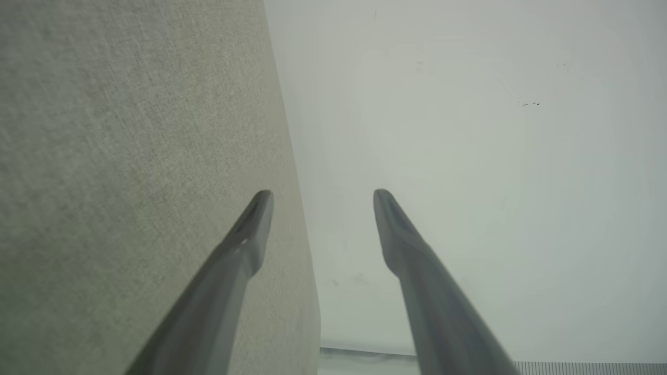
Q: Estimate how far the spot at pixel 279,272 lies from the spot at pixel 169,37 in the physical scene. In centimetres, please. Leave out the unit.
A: 27
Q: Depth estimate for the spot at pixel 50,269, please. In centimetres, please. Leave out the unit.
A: 10
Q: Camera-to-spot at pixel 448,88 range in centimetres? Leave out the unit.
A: 57
